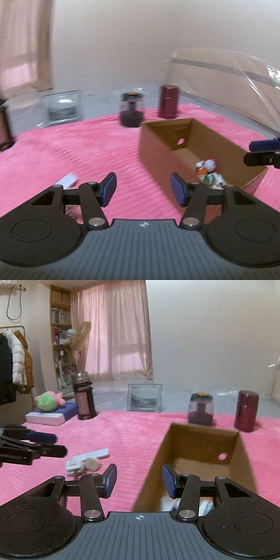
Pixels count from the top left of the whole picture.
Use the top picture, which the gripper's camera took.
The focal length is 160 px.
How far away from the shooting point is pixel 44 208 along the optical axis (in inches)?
2.49

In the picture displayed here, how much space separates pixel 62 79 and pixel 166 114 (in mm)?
954

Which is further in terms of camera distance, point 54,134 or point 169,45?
point 169,45

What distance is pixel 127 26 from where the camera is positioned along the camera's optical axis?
1.264 m

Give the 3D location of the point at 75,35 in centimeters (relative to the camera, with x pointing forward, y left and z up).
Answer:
(108.1, 55.6, 88.9)

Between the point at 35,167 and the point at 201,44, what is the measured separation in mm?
1628

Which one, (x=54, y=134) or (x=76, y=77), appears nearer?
(x=54, y=134)

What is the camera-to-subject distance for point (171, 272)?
3.4cm

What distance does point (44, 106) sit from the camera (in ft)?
2.473

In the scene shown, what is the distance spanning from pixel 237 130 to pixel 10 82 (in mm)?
2388

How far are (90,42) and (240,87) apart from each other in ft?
4.313

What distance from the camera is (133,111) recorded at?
772mm

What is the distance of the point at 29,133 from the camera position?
26.29 inches

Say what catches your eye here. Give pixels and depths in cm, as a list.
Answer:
- pink blanket [72,151]: 55.7 cm
- open cardboard box [165,148]: 37.6 cm

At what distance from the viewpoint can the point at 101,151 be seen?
58.0 cm

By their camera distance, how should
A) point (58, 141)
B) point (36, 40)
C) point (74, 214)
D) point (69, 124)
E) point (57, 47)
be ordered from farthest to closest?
1. point (36, 40)
2. point (57, 47)
3. point (69, 124)
4. point (58, 141)
5. point (74, 214)

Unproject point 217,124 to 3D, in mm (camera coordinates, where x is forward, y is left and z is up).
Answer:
(868, -453, 93)

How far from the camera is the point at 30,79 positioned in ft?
5.258
